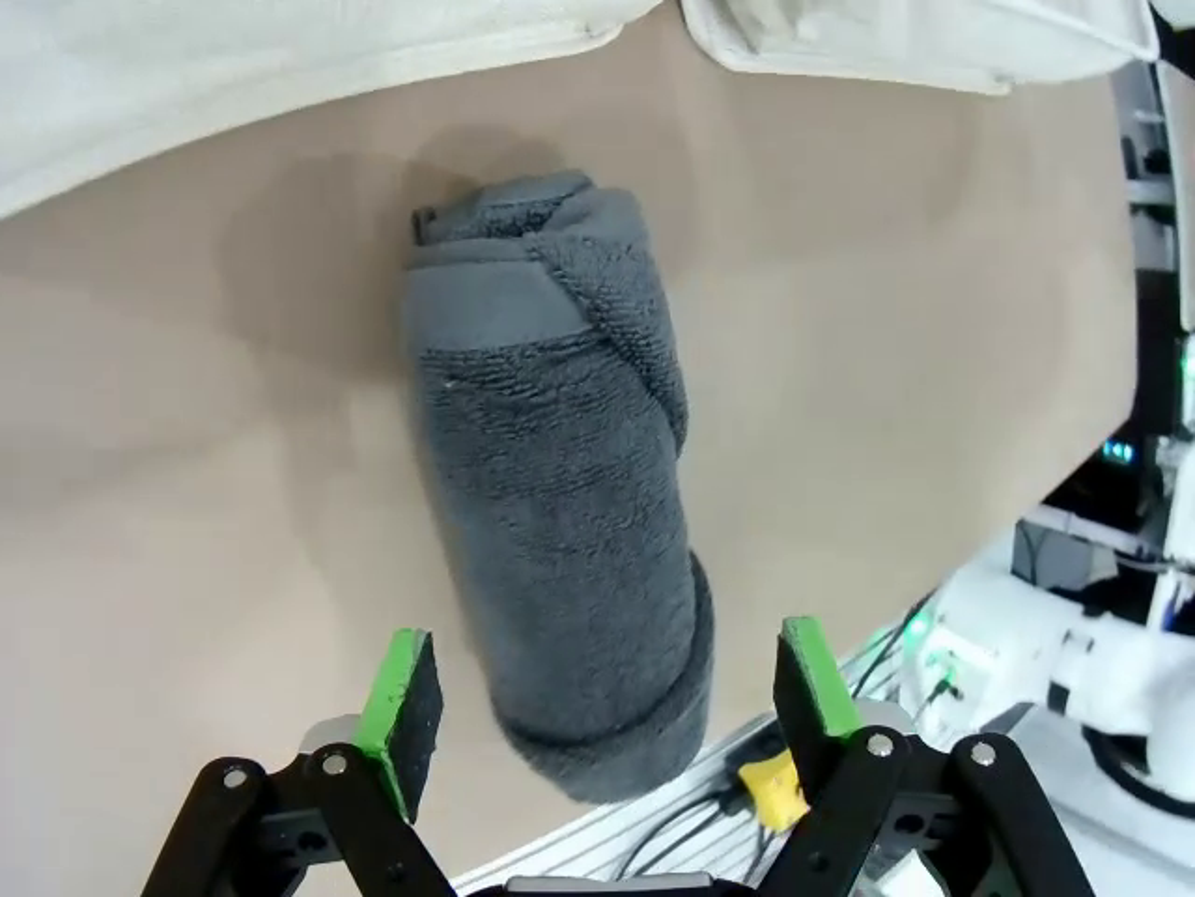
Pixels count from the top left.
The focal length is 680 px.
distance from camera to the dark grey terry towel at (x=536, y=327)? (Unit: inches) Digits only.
6.4
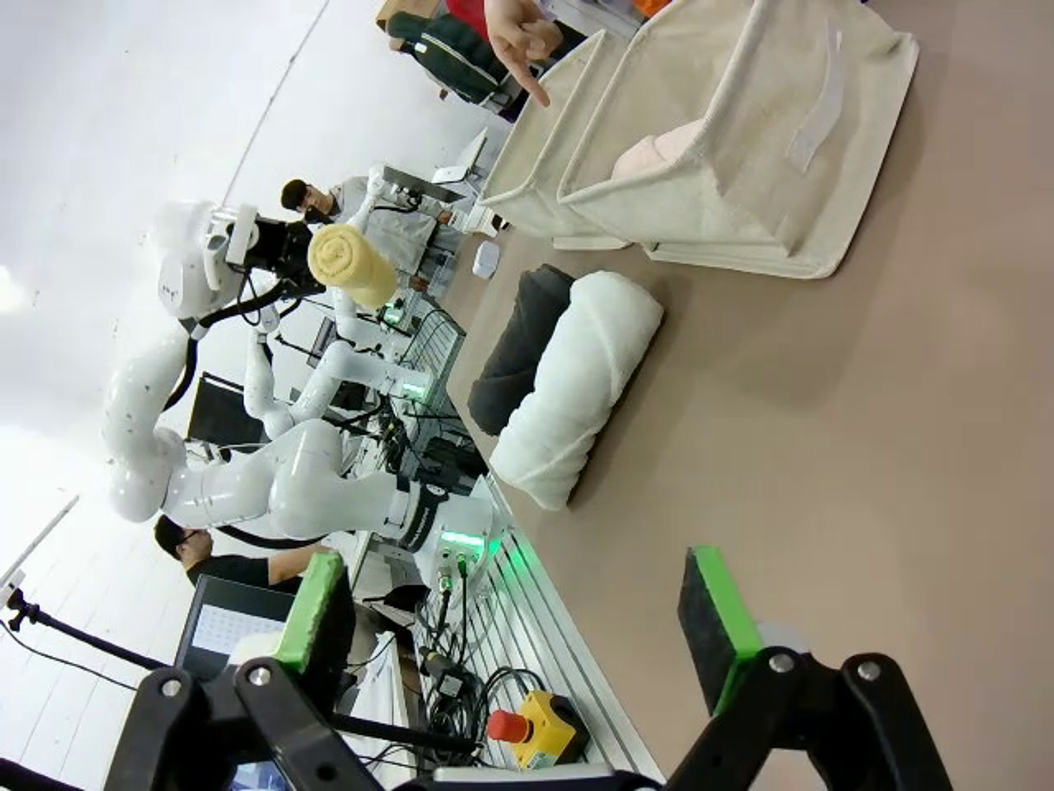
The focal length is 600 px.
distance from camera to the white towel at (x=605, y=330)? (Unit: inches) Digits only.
19.4
